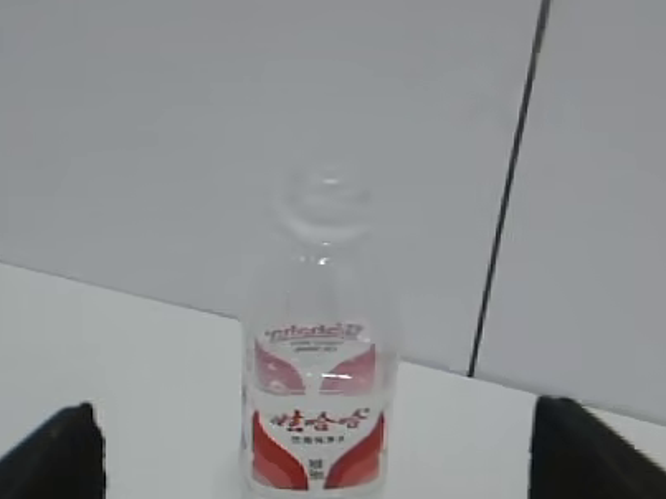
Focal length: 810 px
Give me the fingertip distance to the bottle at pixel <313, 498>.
about 8.0 inches
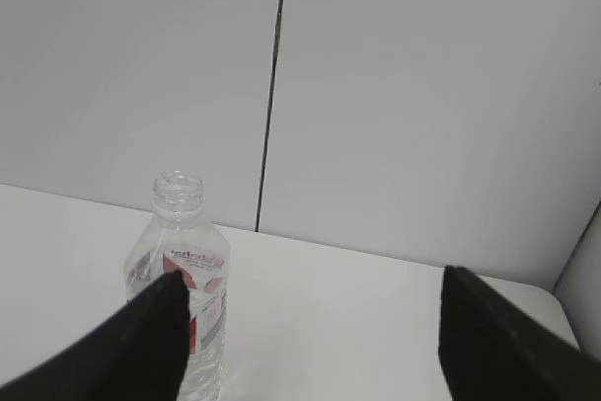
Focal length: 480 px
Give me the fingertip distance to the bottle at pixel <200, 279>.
about 8.0 inches
